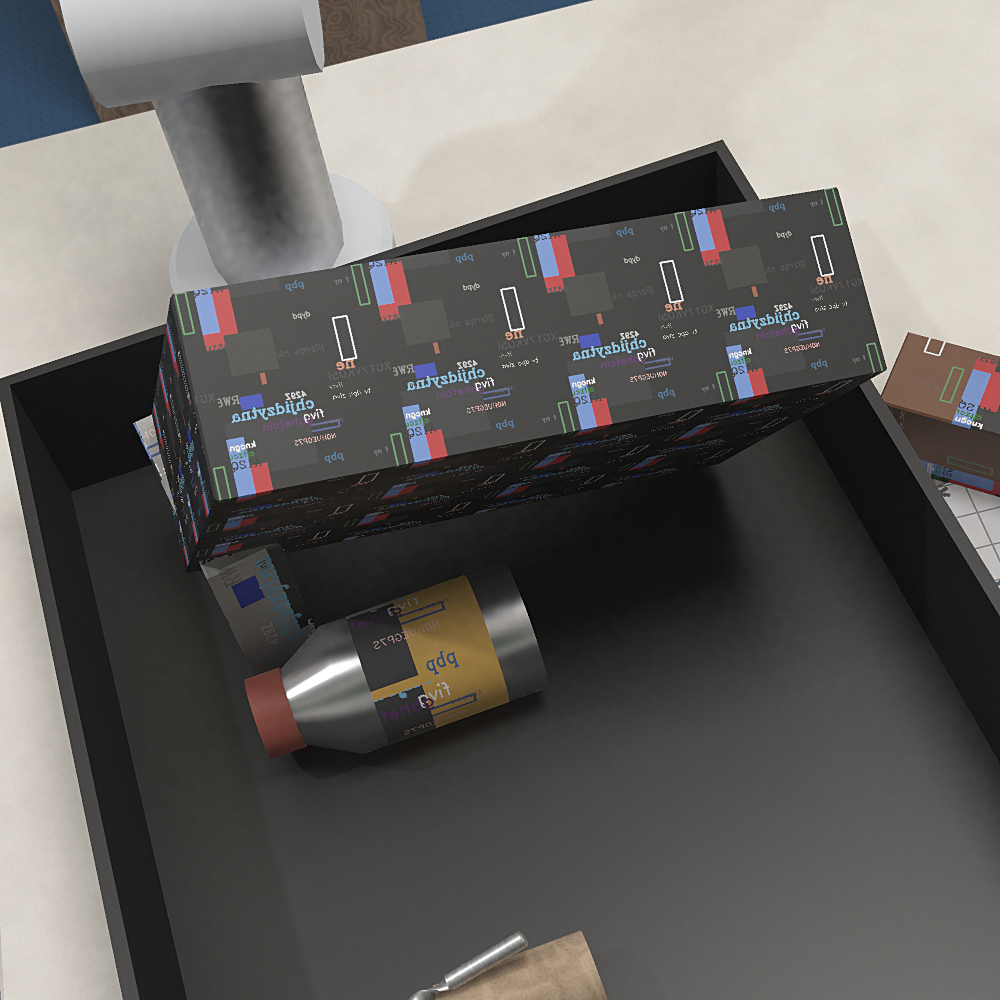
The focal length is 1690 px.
depth of the bottle located at <402, 668>
Tell me briefly.

Roughly 58 centimeters from the viewpoint.

At what distance from the camera does the box located at <502, 371> appear? Tell me briefly.

Around 50 centimeters.

Depth difference? pixel <176, 118> vs. pixel <249, 481>. Tell me briefly.

16 centimeters behind.

If I drew a straight line from pixel <349, 780> to the bottle located at <402, 668>, how long would it be? Tell me briefly.

~6 centimeters

Which has the larger distance to the camera, pixel <796, 899> or pixel <356, 598>? Answer in a sentence.

Pixel <356, 598> is the farther one.

Distance, pixel <764, 427> to the box located at <502, 371>? Answer in a sentence.

I'd say 13 centimeters.

